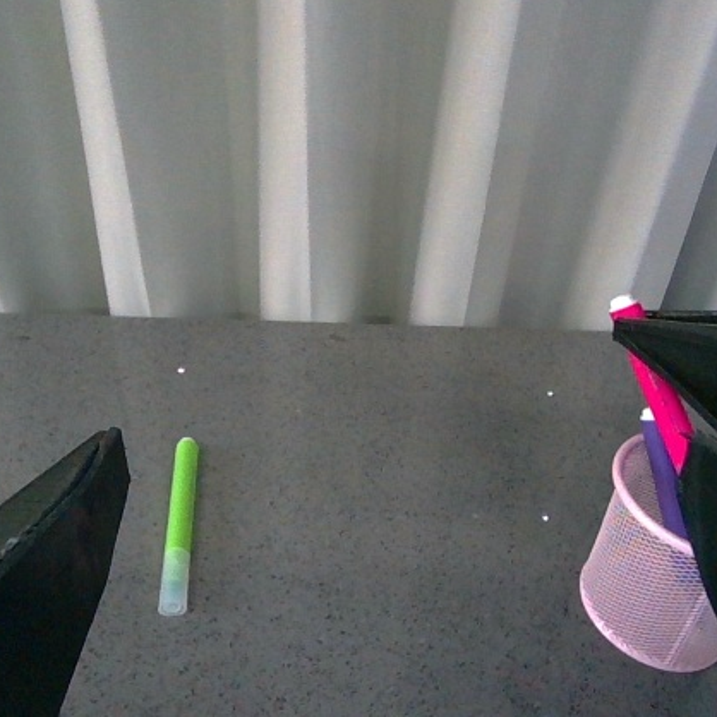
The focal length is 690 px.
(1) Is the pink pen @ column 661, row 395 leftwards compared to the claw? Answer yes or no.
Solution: no
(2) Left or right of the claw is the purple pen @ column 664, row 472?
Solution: right
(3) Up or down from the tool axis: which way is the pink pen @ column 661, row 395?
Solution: down
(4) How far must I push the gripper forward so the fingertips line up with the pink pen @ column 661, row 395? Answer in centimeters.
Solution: approx. 18.3 centimeters
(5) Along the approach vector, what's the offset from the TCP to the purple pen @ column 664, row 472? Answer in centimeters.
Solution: approx. 20.2 centimeters
